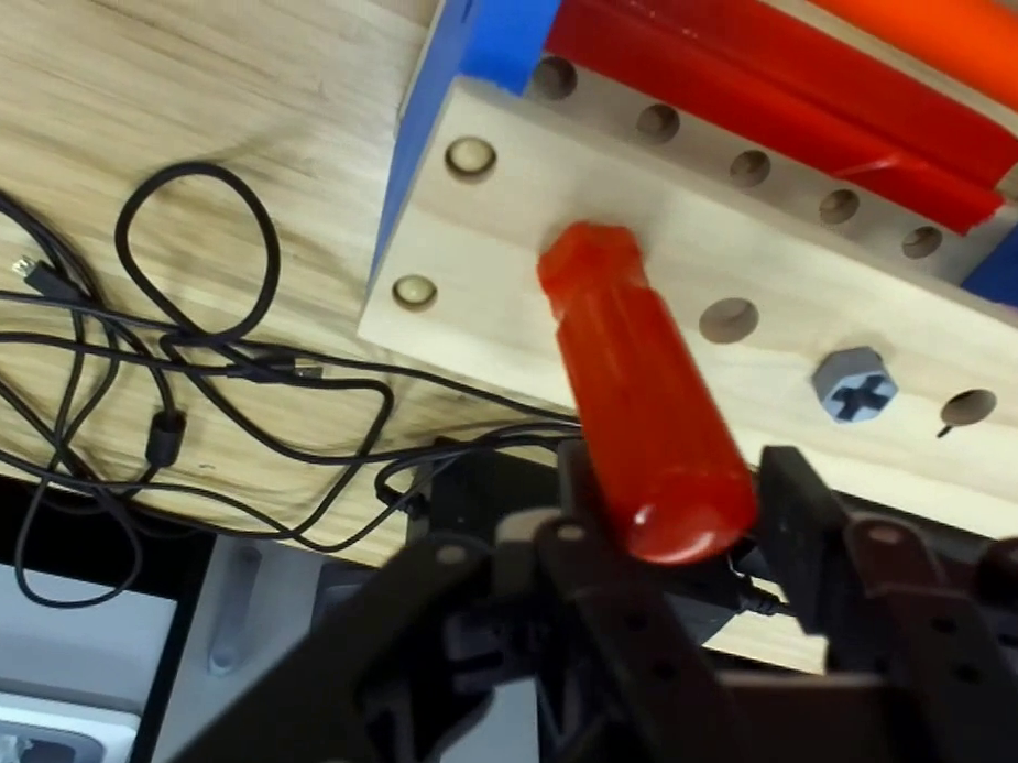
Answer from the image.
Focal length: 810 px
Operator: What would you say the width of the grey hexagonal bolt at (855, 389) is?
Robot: 1.8 cm.
